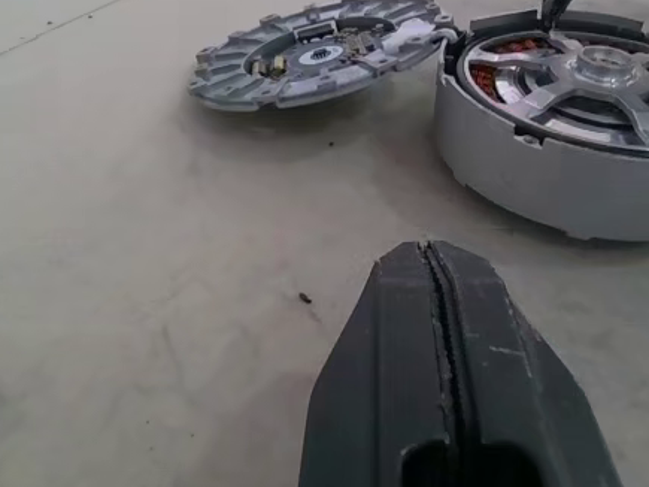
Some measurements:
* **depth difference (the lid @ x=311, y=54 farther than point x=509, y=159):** 4.9 cm
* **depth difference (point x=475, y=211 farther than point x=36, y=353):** 3.4 cm
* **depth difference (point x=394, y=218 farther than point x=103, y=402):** 4.0 cm
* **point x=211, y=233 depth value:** 16.0 cm
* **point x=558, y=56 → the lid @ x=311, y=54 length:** 8.2 cm
